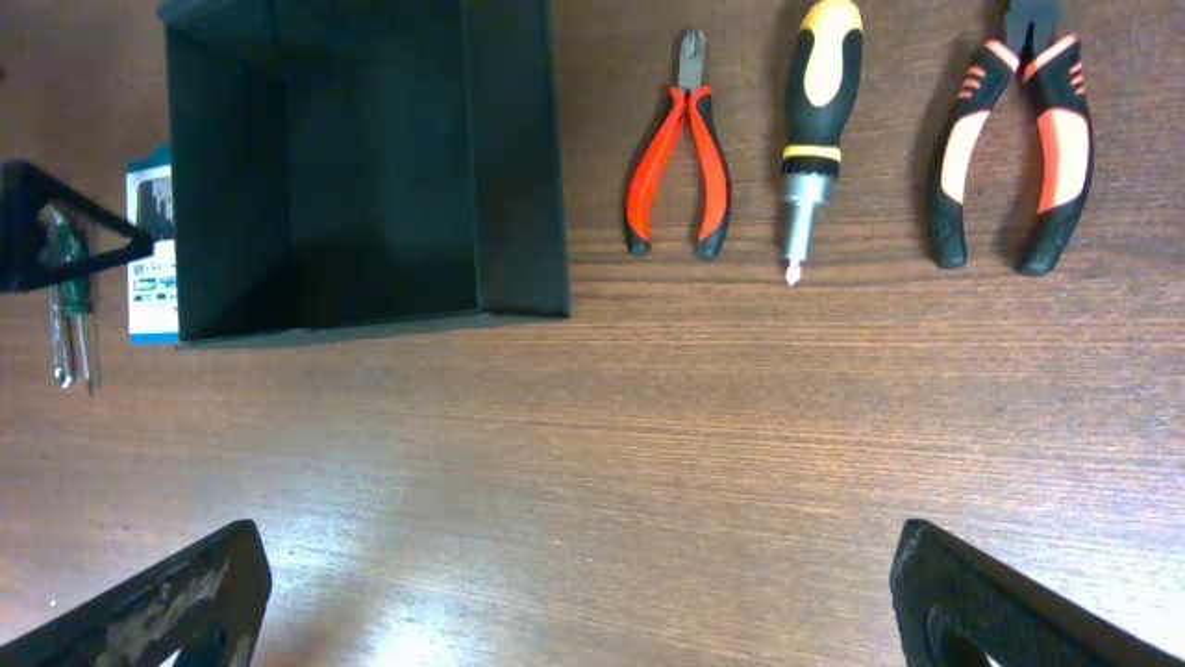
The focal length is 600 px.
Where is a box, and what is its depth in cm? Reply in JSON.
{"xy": [367, 201], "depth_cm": 37.6}
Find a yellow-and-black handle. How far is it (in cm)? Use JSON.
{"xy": [824, 65], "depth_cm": 24.9}
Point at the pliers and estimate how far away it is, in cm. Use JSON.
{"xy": [1050, 80], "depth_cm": 23.0}
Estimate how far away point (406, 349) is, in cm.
36.4
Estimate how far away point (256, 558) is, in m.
0.086
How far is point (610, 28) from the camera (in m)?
0.318
